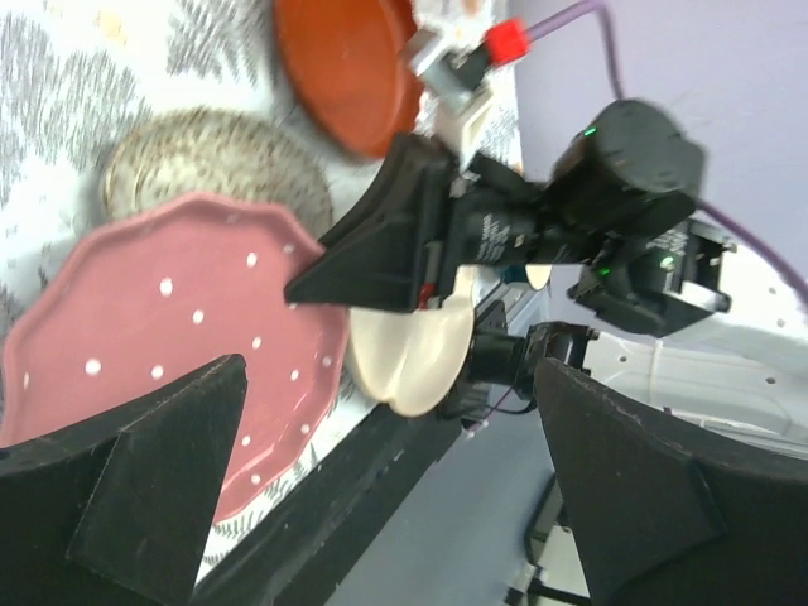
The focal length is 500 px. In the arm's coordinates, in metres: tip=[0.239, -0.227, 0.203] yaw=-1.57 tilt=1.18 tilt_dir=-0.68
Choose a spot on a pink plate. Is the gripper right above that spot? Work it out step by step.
Pink plate: at (174, 287)
Where the gripper would land: (110, 330)
Gap right in the picture ≈ 0.031 m
Gap up in the picture ≈ 0.020 m
Picture right, in the arm's axes = (cos(yaw), sin(yaw)) = (cos(-1.57), sin(-1.57)) = (0.001, -1.000)
Picture up, in the arm's axes = (-sin(yaw), cos(yaw)) = (1.000, 0.001)
Move = gap right * picture right + gap up * picture up = 0.031 * (0.001, -1.000) + 0.020 * (1.000, 0.001) = (0.020, -0.031) m
Target = tip + move = (0.239, -0.227) + (0.020, -0.031) = (0.259, -0.258) m
Length of the move = sqrt(0.020^2 + (-0.031)^2) = 0.037 m
Lined up (within 0.02 m)? 0.037 >= 0.02, so no
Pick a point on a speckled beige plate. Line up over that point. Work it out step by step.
Speckled beige plate: at (231, 154)
Where the gripper would land: (110, 330)
Gap right in the picture ≈ 0.085 m
Gap up in the picture ≈ 0.102 m
Picture right, in the arm's axes = (cos(yaw), sin(yaw)) = (cos(-1.57), sin(-1.57)) = (0.001, -1.000)
Picture up, in the arm's axes = (-sin(yaw), cos(yaw)) = (1.000, 0.001)
Move = gap right * picture right + gap up * picture up = 0.085 * (0.001, -1.000) + 0.102 * (1.000, 0.001) = (0.102, -0.085) m
Target = tip + move = (0.239, -0.227) + (0.102, -0.085) = (0.341, -0.312) m
Length of the move = sqrt(0.102^2 + (-0.085)^2) = 0.133 m
Already lined up (within 0.02 m)? 0.133 >= 0.02, so no
